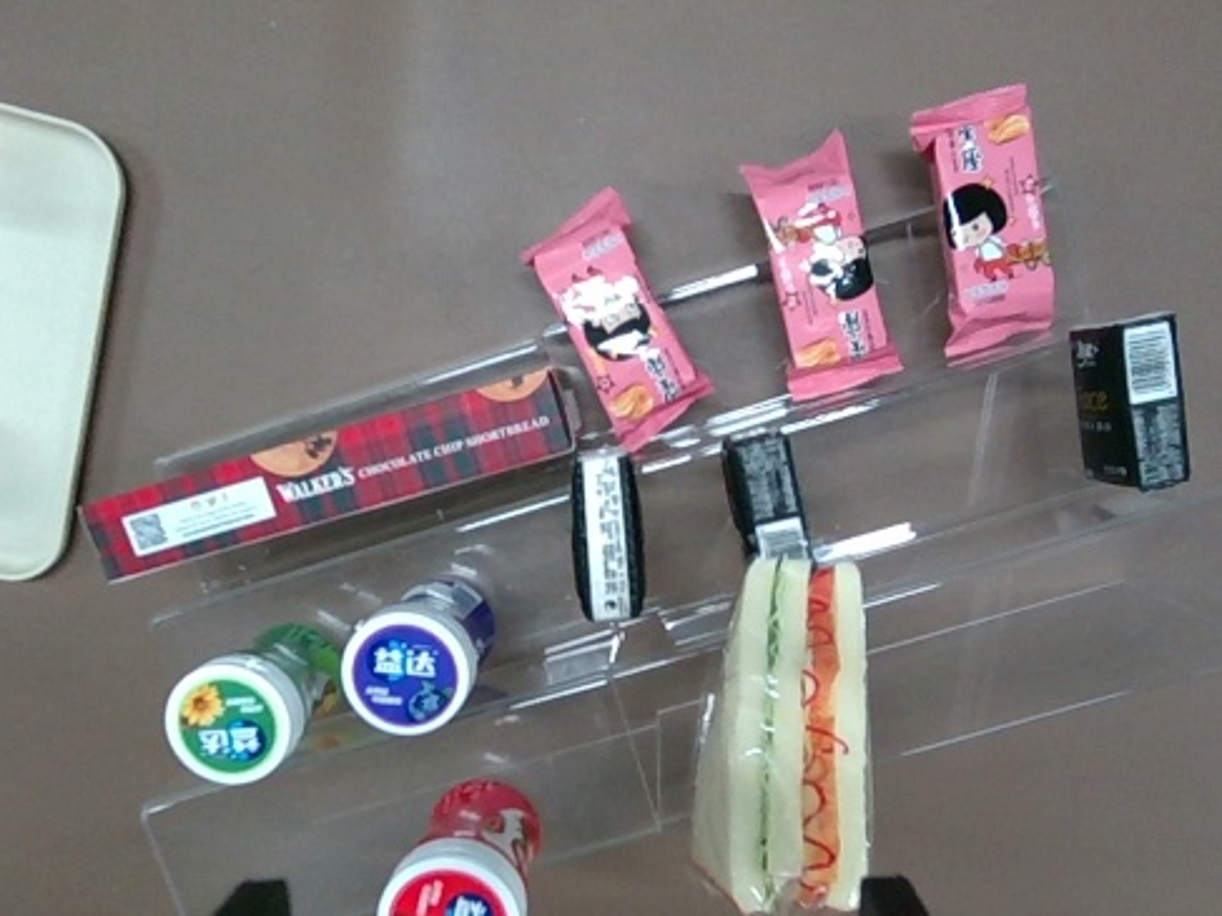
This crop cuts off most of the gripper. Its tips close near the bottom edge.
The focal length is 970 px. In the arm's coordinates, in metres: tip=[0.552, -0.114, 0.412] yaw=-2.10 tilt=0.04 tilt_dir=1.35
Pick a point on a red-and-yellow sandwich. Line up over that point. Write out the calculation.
Red-and-yellow sandwich: at (786, 734)
Going straight down, the gripper lands at: (660, 546)
Offset right in the picture ≈ 0.053 m
Offset up in the picture ≈ -0.045 m
Picture right, in the arm's axes = (cos(yaw), sin(yaw)) = (cos(-2.10), sin(-2.10)) = (-0.505, -0.863)
Picture up, in the arm's axes = (-sin(yaw), cos(yaw)) = (0.863, -0.505)
Move = offset right × picture right + offset up × picture up = 0.053 × (-0.505, -0.863) + (-0.045) × (0.863, -0.505) = (-0.066, -0.023) m
Goal = tip + move = (0.552, -0.114) + (-0.066, -0.023) = (0.486, -0.137) m
Length of the move = √((-0.066)² + (-0.023)²) = 0.070 m
Lined up before moving (within 0.02 m)? 0.070 ≥ 0.02, so no
